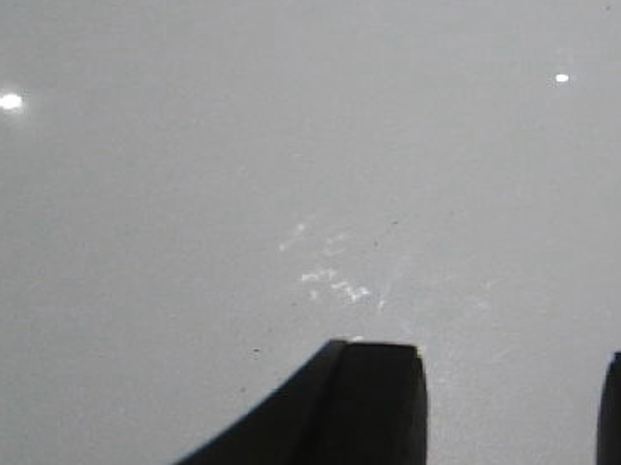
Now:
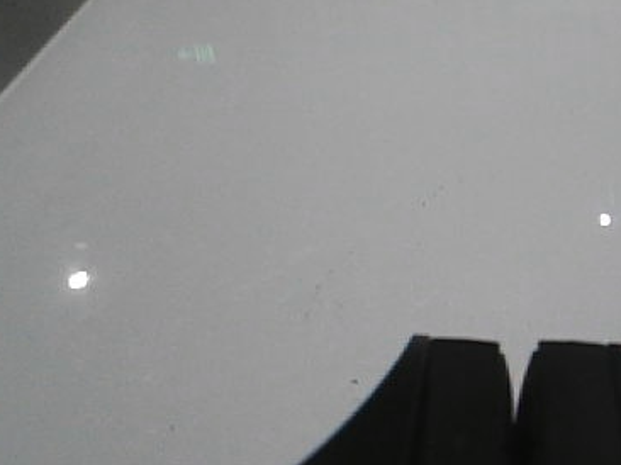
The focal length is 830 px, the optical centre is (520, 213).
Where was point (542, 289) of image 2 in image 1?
[495, 377]
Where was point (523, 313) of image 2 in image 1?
[474, 408]
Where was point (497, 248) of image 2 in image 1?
[451, 316]
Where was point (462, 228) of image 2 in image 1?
[414, 284]
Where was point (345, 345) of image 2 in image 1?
hidden
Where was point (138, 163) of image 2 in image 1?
[58, 155]
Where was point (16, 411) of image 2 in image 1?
out of view
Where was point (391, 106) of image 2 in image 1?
[344, 99]
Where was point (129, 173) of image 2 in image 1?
[48, 169]
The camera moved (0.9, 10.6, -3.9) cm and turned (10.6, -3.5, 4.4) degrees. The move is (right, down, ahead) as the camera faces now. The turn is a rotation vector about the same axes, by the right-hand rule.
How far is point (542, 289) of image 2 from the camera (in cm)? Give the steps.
Same point in image 1: (495, 377)
Lens distortion: small
Corrected for the turn = (495, 377) rotated by (-10.6, 3.5, -4.4) degrees = (565, 544)
Disparity in y = 544 - 289 = 255 px
Pixels from centre = 544 - 213 = 331 px
Depth = (focal length × move down - pixels from centre × move ahead) / disparity = (830 × 10.6 - 331 × (-3.9)) / 255 = (8798 - (-1290.9)) / 255 = 10088.9 / 255 = 39.6 cm
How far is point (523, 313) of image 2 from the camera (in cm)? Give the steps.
Same point in image 1: (474, 408)
Lens distortion: small
Corrected for the turn = (474, 408) rotated by (-10.6, 3.5, -4.4) degrees = (546, 580)
Disparity in y = 580 - 313 = 267 px
Pixels from centre = 580 - 213 = 367 px
Depth = (focal length × move down - pixels from centre × move ahead) / disparity = (830 × 10.6 - 367 × (-3.9)) / 267 = (8798 - (-1431.3)) / 267 = 10229.3 / 267 = 38.3 cm
